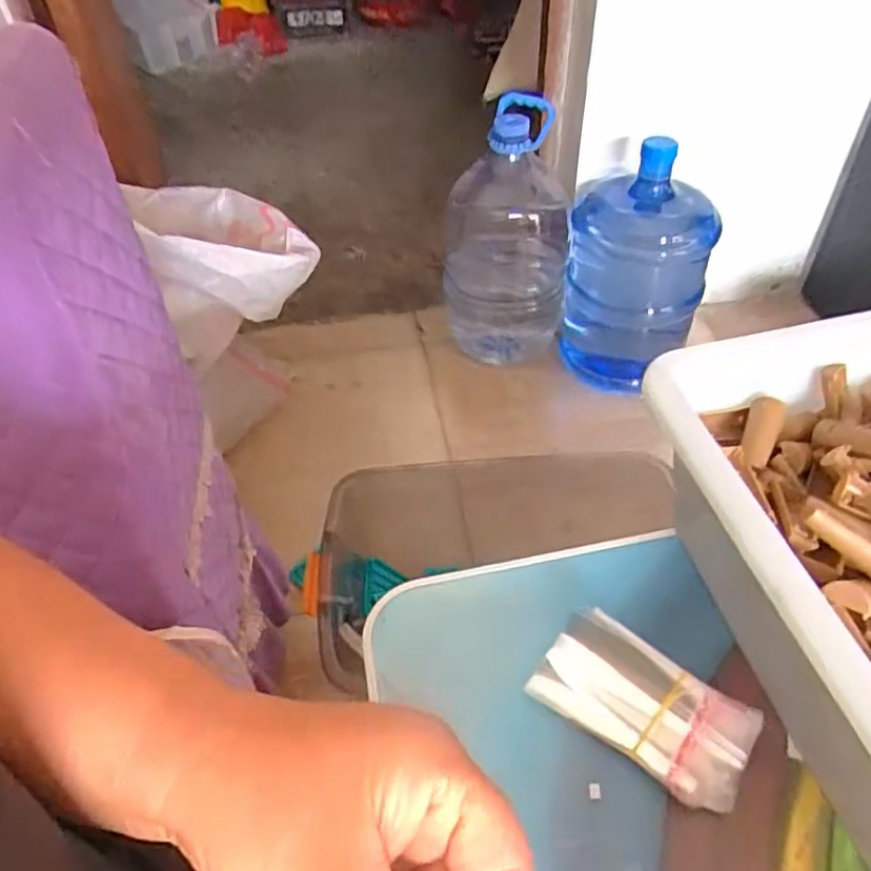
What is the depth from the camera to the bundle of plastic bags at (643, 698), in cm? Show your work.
Edges: (548, 648), (743, 772)
Real size across the line of sight ≈ 12.6 cm
Apparent size = √((743 - 548)² + (772 - 648)²) = 231 px
Focal length ≈ 690 px
Depth = focal length × real size / apparent size = 690 × 12.6 / 231 = 37.6 cm
